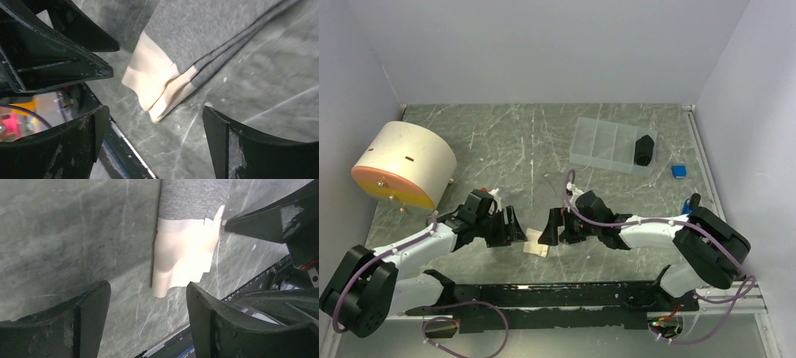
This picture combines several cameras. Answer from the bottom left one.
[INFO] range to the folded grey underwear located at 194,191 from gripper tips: 8.4 cm.
